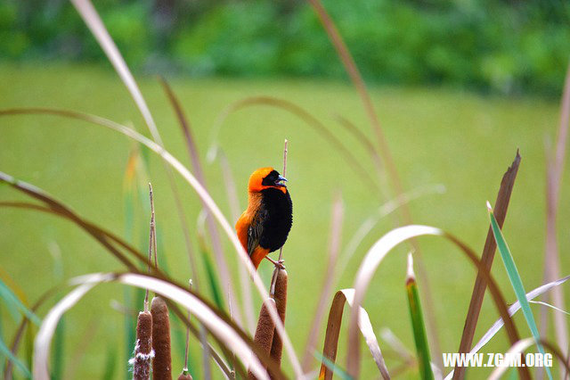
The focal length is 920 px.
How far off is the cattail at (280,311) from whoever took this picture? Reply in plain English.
The cattail at (280,311) sits about 947 mm away.
